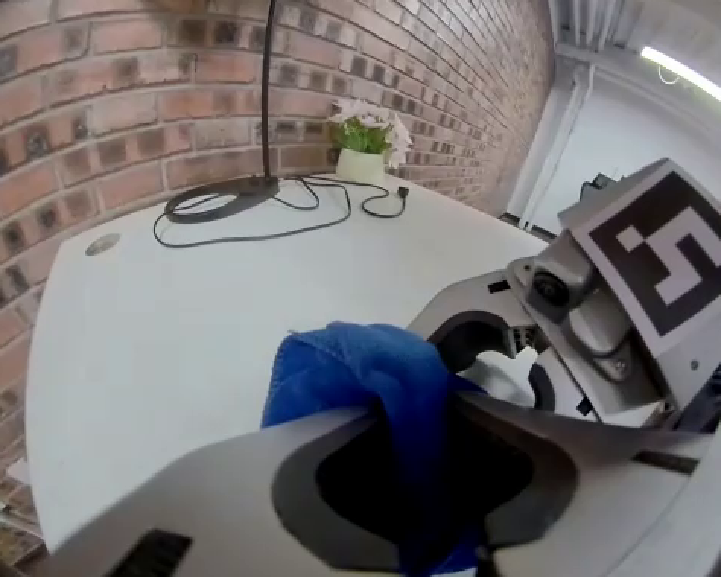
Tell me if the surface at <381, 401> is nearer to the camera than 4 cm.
Nope
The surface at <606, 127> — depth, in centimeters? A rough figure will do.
138 cm
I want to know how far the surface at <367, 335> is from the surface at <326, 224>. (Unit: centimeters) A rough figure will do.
27 cm
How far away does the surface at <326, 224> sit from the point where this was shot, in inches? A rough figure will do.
14 in
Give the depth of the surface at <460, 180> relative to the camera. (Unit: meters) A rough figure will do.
1.22 m
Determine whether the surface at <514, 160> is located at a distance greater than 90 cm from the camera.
Yep
